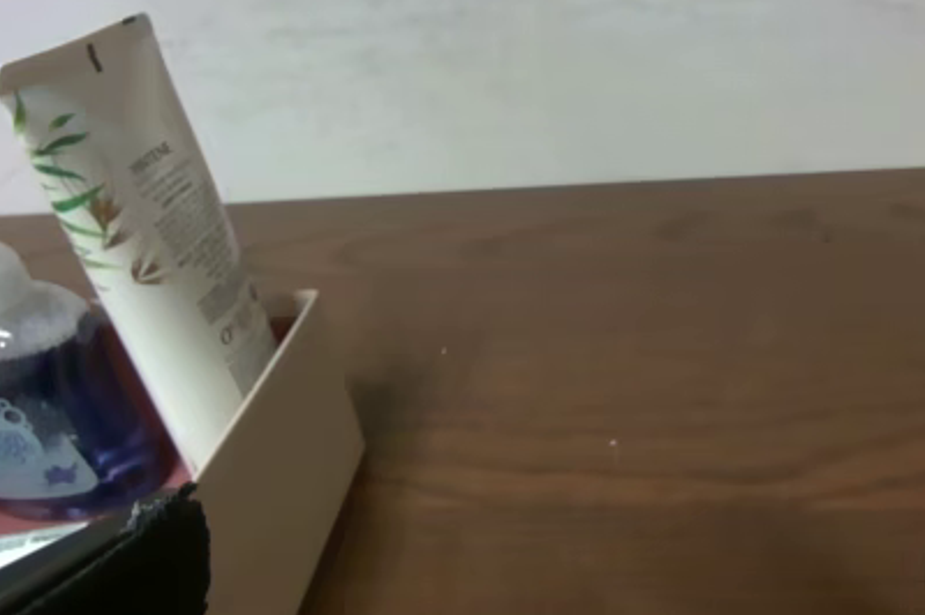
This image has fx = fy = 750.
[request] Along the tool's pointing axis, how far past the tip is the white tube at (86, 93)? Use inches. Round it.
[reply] 6 inches
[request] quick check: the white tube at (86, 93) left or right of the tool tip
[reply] Left
